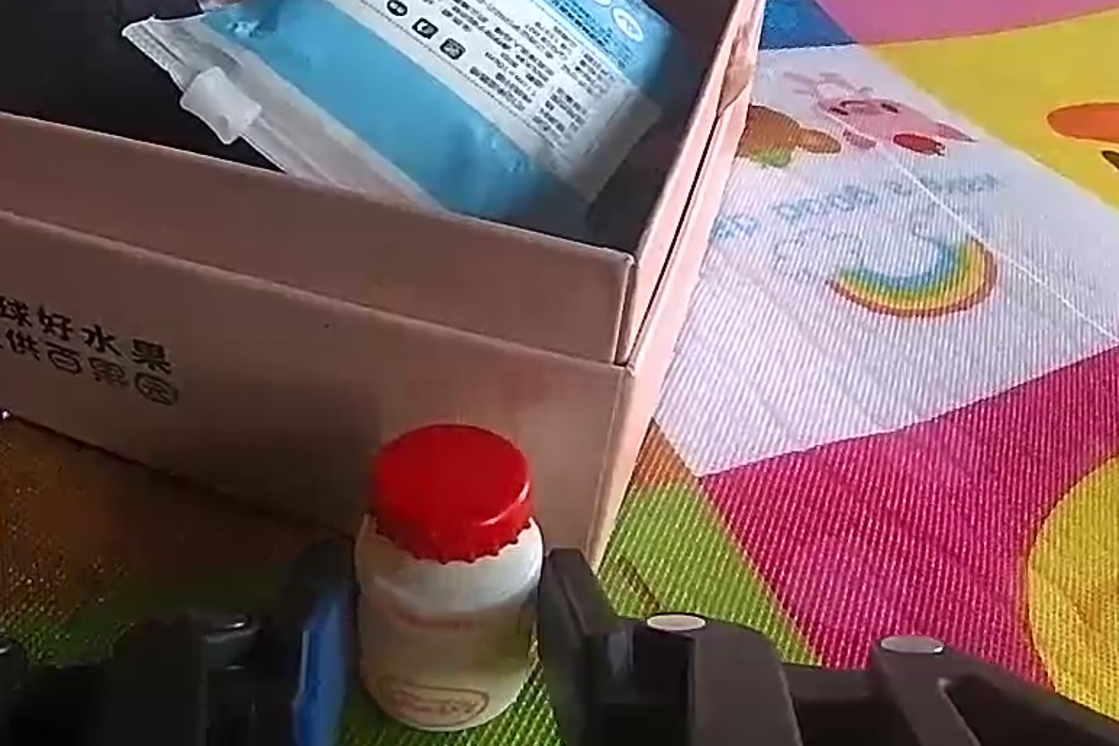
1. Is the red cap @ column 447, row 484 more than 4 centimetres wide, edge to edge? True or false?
false
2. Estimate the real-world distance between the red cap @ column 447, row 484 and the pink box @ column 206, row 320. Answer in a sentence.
My estimate is 6.3 centimetres.
